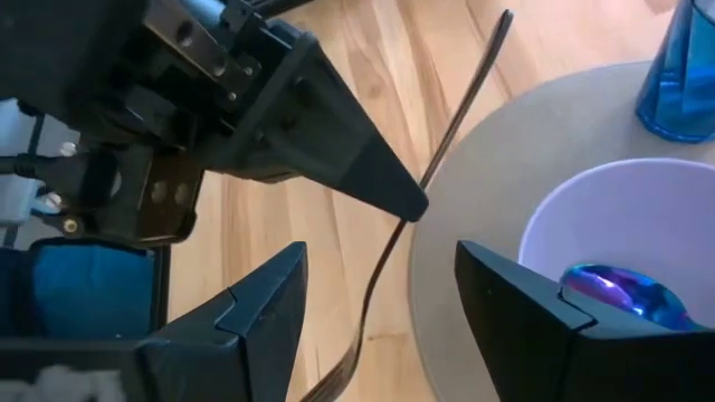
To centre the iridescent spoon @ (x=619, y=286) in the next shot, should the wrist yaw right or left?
right
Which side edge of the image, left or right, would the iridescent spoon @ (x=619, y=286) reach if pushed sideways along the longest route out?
left
